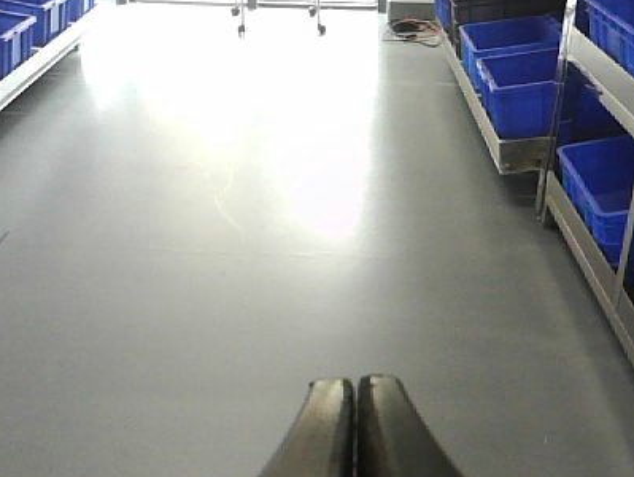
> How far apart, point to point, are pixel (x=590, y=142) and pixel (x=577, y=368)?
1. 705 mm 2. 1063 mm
1.
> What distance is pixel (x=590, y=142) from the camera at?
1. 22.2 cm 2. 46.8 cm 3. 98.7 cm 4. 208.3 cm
4.
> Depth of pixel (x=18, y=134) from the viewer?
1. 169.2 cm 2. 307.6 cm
2.
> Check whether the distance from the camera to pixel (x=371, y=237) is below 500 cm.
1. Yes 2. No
1.
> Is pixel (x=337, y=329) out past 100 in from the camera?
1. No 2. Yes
1.
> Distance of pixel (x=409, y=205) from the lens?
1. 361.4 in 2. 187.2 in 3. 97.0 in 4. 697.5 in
3.
